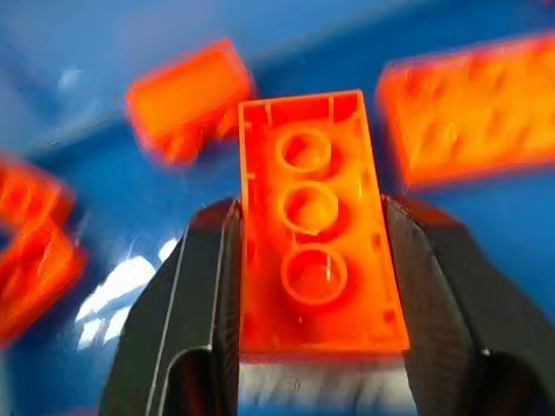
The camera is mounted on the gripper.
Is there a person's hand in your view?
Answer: No, none is visible.
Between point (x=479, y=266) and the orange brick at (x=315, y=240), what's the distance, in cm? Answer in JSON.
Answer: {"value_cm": 3.6}
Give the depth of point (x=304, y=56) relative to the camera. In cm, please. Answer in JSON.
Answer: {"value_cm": 14.0}
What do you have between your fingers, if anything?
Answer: An orange toy brick.
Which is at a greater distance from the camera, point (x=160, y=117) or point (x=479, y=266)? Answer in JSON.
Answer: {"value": "point (x=160, y=117)"}
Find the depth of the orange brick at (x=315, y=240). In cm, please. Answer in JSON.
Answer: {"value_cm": 10.1}
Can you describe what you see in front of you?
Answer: Several bright orange toy bricks are in view over a shiny blue surface. One is close up with its hollow underside showing, between two dark gripper fingers. The others are scattered around it and look blurry.
